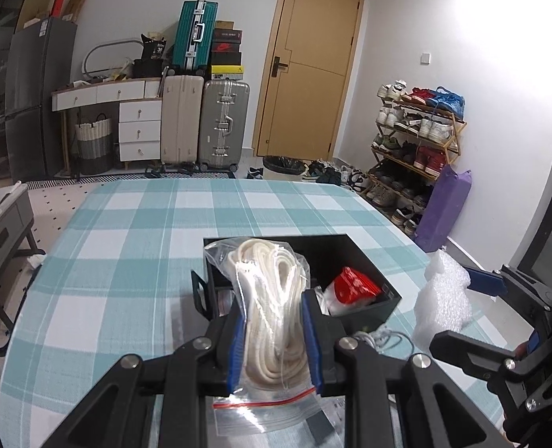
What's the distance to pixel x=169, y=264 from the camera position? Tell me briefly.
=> In camera coordinates, pixel x=169, y=264 has a depth of 0.304 m.
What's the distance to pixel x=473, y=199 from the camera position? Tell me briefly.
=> In camera coordinates, pixel x=473, y=199 has a depth of 1.176 m.
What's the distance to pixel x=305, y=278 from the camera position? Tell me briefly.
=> In camera coordinates, pixel x=305, y=278 has a depth of 0.134 m.
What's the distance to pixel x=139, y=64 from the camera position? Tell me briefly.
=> In camera coordinates, pixel x=139, y=64 has a depth of 1.328 m.
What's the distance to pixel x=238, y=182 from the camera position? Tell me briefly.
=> In camera coordinates, pixel x=238, y=182 has a depth of 0.601 m.
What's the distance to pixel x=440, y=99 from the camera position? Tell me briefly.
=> In camera coordinates, pixel x=440, y=99 has a depth of 1.123 m.
